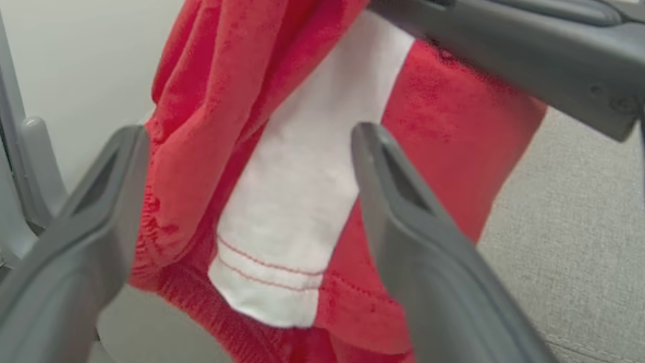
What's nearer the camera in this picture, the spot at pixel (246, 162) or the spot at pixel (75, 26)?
The spot at pixel (246, 162).
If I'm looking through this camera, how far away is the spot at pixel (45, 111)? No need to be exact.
Approximately 72 centimeters.
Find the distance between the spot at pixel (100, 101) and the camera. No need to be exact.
Approximately 81 centimeters.
